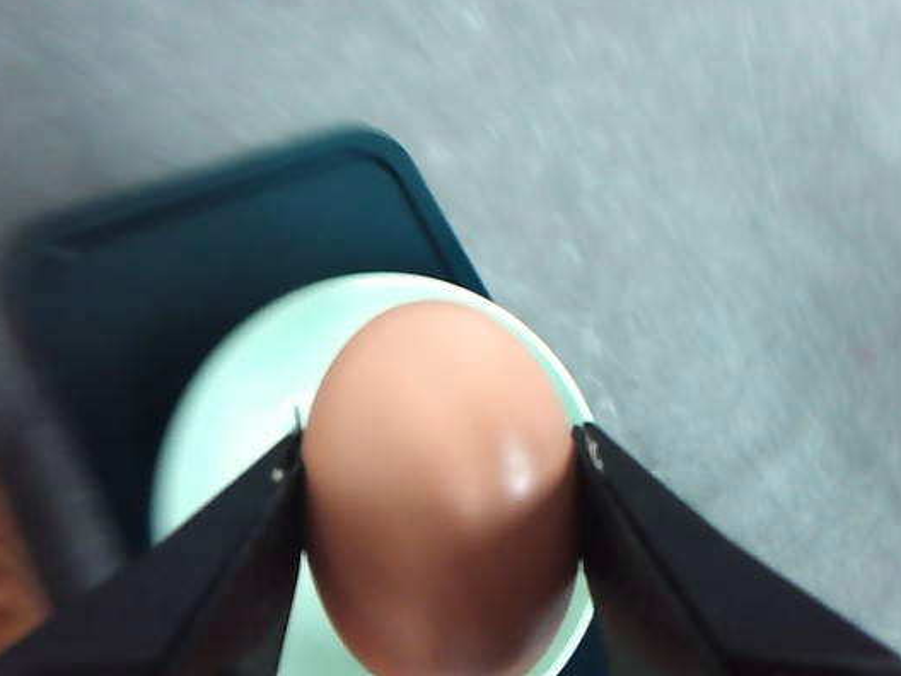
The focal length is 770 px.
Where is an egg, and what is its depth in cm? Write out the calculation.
Location: (439, 449)
Opposite edges: (307, 492), (575, 484)
Size in the image = sqrt((575 - 307)^2 + (492 - 484)^2) = 268 px
Real size: about 3.8 cm
Distance from the camera = focal length * real size / size in the image = 770 * 3.8 / 268 = 10.9 cm
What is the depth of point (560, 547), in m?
0.11
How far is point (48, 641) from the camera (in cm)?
7.3
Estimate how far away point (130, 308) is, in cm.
28.4
